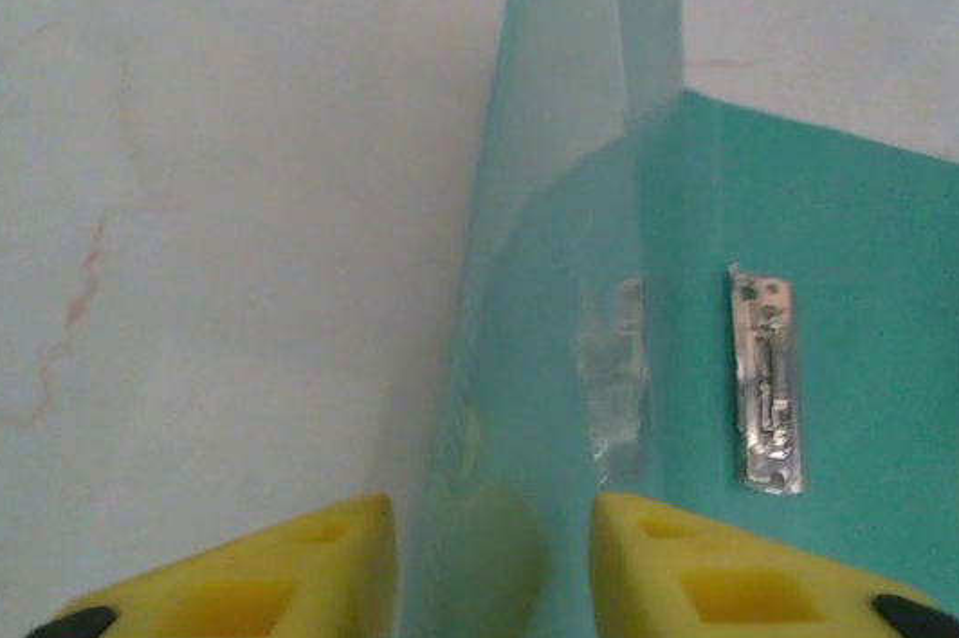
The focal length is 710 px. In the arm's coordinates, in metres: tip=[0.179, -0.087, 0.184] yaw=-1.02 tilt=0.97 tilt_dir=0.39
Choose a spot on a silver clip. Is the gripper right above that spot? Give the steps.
Silver clip: pixel (761, 301)
Going straight down, the gripper lands at: (382, 604)
Offset right in the picture ~ 0.164 m
Offset up in the picture ~ 0.126 m
Picture right, in the arm's axes = (cos(yaw), sin(yaw)) = (cos(-1.02), sin(-1.02)) = (0.523, -0.852)
Picture up, in the arm's axes = (-sin(yaw), cos(yaw)) = (0.852, 0.523)
Move = offset right * picture right + offset up * picture up = 0.164 * (0.523, -0.852) + 0.126 * (0.852, 0.523) = (0.193, -0.074) m
Goal = tip + move = (0.179, -0.087) + (0.193, -0.074) = (0.372, -0.161) m
Length of the move = sqrt(0.193**2 + (-0.074)**2) = 0.207 m
Lined up (within 0.02 m)? 0.207 >= 0.02, so no
